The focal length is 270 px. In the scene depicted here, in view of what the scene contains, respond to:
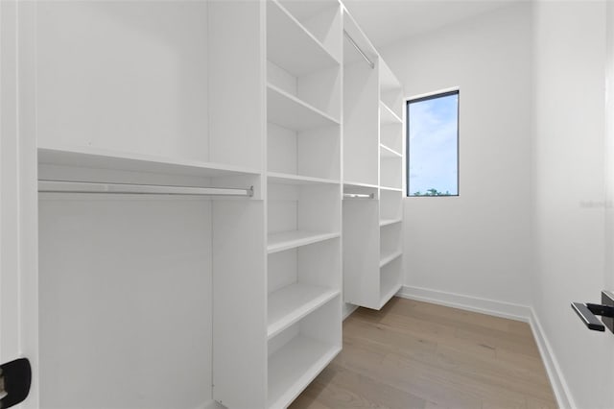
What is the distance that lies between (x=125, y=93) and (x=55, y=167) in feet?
1.18

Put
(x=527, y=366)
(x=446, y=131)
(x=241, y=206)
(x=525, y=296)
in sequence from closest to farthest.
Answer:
(x=241, y=206) → (x=527, y=366) → (x=525, y=296) → (x=446, y=131)

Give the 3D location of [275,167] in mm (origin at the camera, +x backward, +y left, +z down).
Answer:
(-1709, 197, -234)

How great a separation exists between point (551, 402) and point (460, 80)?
264cm

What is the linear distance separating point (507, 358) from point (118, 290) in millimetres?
2352

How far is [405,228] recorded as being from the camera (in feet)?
9.82

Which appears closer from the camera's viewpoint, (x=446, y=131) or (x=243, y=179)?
(x=243, y=179)

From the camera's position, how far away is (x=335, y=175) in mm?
1716

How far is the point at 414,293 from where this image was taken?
2.94m

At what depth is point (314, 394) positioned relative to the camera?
60.3 inches

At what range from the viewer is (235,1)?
1.22m

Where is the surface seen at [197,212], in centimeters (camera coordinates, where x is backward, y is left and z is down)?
(-127, 52, 4)

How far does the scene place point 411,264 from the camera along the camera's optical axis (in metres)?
2.97

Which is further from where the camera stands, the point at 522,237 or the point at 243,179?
the point at 522,237

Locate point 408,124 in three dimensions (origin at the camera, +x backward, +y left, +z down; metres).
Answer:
(-3.10, -1.16, -0.92)

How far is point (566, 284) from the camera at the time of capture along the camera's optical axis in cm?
138

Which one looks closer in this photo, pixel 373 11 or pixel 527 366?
pixel 527 366

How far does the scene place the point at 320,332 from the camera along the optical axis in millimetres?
1771

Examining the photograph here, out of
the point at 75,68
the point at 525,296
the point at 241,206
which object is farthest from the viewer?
the point at 525,296

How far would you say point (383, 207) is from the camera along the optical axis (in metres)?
2.99

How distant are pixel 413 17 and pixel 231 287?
2.94m

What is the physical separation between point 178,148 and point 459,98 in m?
2.73

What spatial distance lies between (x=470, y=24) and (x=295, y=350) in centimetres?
329
